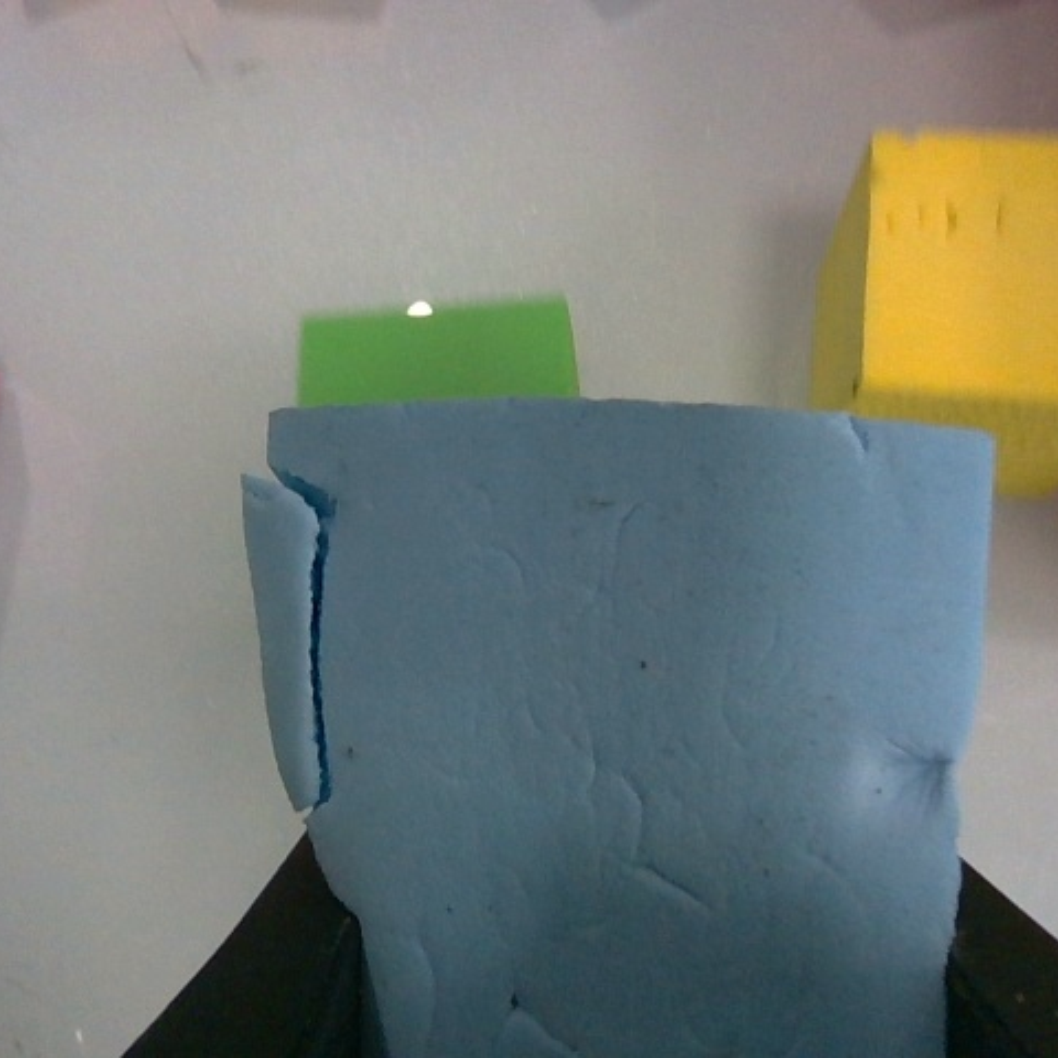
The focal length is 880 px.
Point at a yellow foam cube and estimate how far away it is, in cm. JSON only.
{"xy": [999, 298], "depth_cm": 18.0}
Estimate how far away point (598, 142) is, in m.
0.278
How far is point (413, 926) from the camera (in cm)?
6.9
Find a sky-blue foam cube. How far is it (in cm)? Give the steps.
Location: (635, 706)
Endpoints: (270, 728), (968, 728)
Span in pixels = 968 − 270 = 698 px
Real span ≈ 5.6 cm
Distance = focal length × real span ÷ span in pixels = 880 × 5.6 ÷ 698 = 7.1 cm
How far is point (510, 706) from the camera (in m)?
0.069
